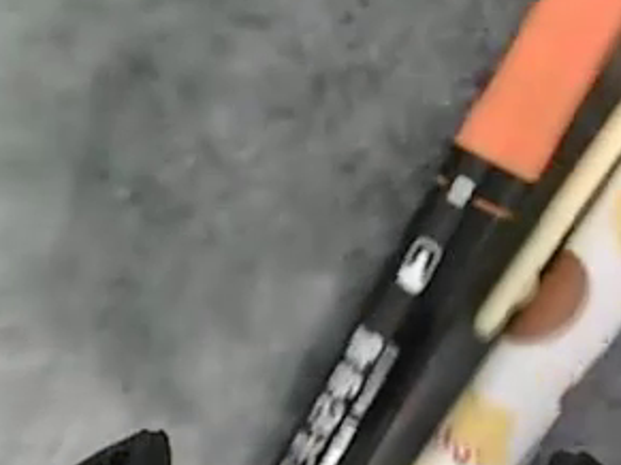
Question: distance camera the point at x=430, y=146
Measure in millimeters. Roughly is fine.
Answer: 120 mm

Question: Work out how far the point at x=451, y=257 is from the camera's viewpoint. Measure in millimeters. Roughly is fine.
Answer: 119 mm

Question: What depth would a depth sensor at the camera report for the marker seen at x=404, y=353 in millimeters? Roughly is fine.
Answer: 122 mm

Question: The point at x=417, y=28 to the marker seen at x=404, y=353, how far in millimeters? Roughly is fine.
Answer: 39 mm

Question: Could you estimate how far the point at x=220, y=207 is from the camera in millimeters? Roughly is fine.
Answer: 123 mm

Question: Work out how far the point at x=308, y=353 is from the camera's viewpoint. Measure in millimeters. Roughly is fine.
Answer: 126 mm

Question: Need depth of the point at x=417, y=28 from the camera. Measure in millimeters. Roughly is fine.
Answer: 118 mm

Question: Compute the depth of the point at x=41, y=101 in camera coordinates. Measure in millimeters. Roughly is fine.
Answer: 123 mm

